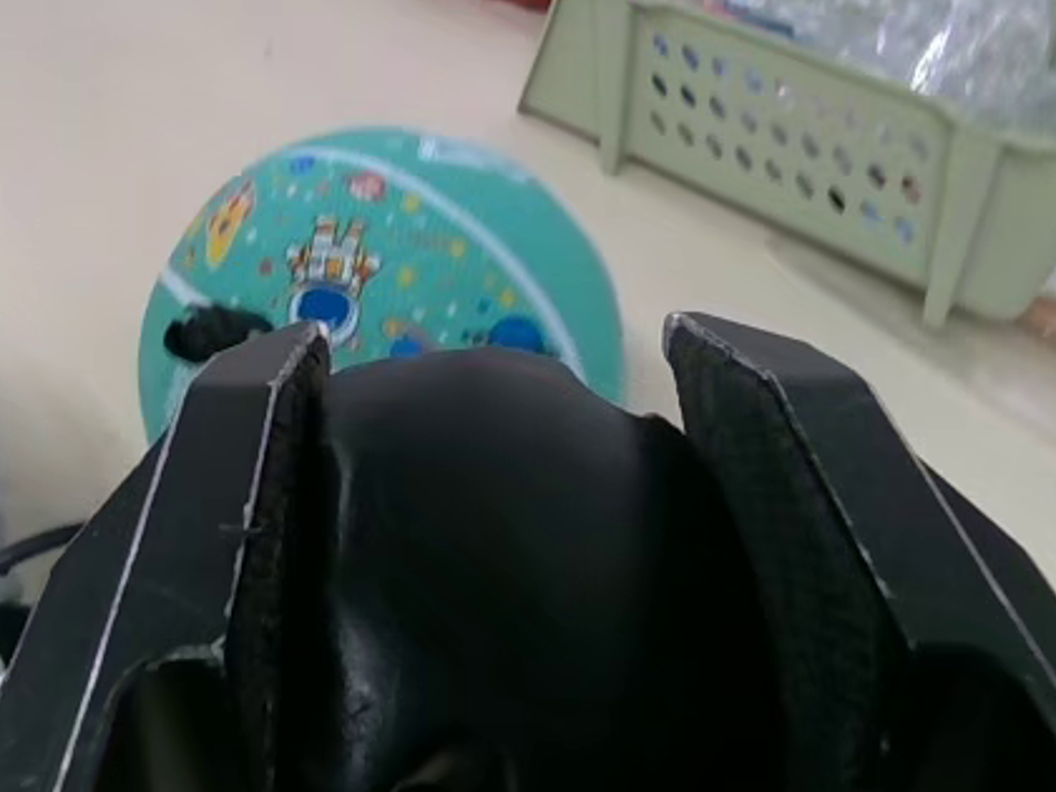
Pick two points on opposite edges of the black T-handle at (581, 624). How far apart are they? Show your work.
True size ≈ 3.4 cm
Edge pixels: (302, 624), (763, 624)
Apparent size = 763 − 302 = 461 px
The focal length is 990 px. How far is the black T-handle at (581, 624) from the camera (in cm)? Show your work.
Depth = focal length × true size ÷ apparent size = 990 × 3.4 ÷ 461 = 7.3 cm
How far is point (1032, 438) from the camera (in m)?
0.459
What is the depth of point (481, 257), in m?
0.293
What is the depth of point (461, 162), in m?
0.319
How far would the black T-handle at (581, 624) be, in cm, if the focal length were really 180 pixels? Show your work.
Depth = focal length × true size ÷ apparent size = 180 × 3.4 ÷ 461 = 1.3 cm
